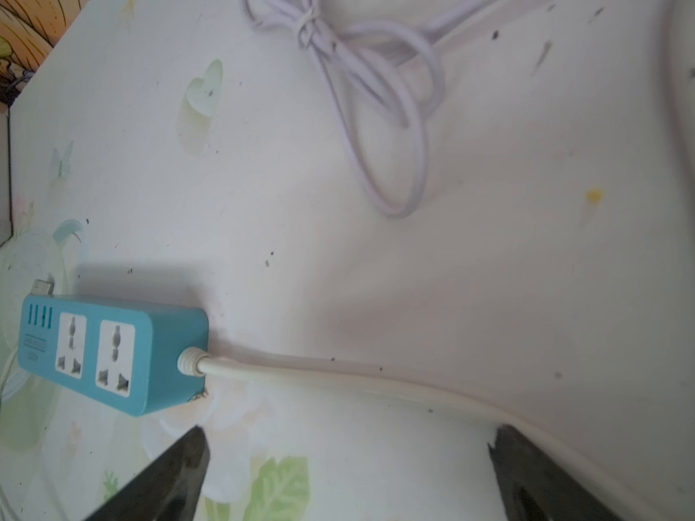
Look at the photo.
Which sits in front relative to the camera, the surface at (350, 172) or the surface at (609, 173)? Answer: surface at (609, 173)
The surface at (404, 341) — depth? Measure in metres. Number only. Answer: 0.117
Which sits closer to the camera, the surface at (260, 173) or the surface at (33, 440), in this frame? Answer: surface at (260, 173)
depth from camera for the surface at (256, 461)
Measure in metres. Number only. Answer: 0.144
How far back from the lens is the surface at (155, 214)? Measure in metres. Number only. Answer: 0.204
